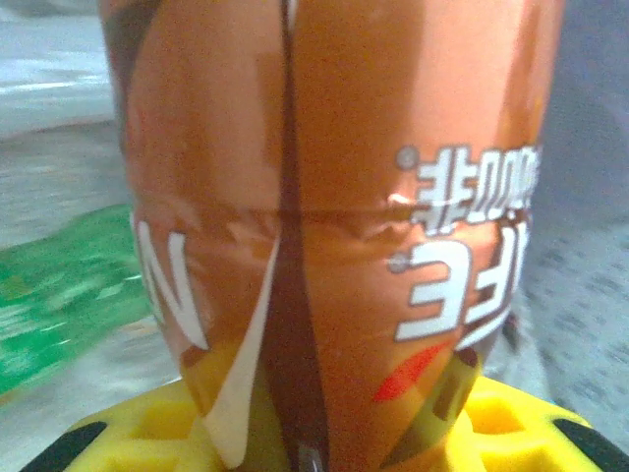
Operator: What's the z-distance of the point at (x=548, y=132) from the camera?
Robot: about 353mm
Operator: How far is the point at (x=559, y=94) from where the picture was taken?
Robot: about 336mm
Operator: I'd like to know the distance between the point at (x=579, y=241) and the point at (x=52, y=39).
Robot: about 772mm
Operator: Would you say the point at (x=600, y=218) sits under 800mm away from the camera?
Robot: yes
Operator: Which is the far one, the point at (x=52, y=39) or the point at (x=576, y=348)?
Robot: the point at (x=576, y=348)
